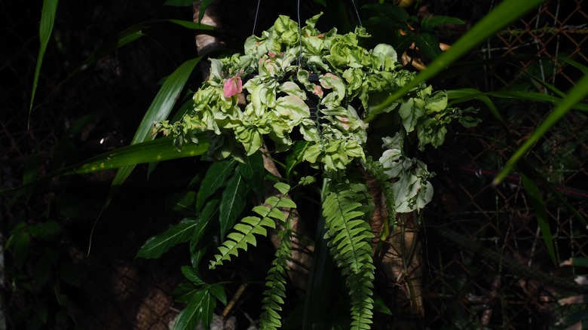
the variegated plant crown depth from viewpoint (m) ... 1.2
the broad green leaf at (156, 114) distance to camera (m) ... 1.5
